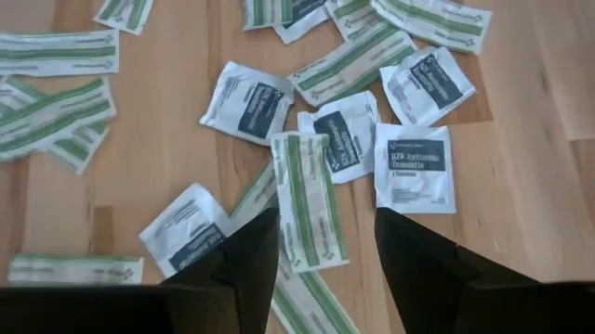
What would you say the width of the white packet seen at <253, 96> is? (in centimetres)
roughly 5.1 centimeters
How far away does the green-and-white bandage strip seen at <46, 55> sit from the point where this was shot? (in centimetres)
roughly 21.1 centimeters
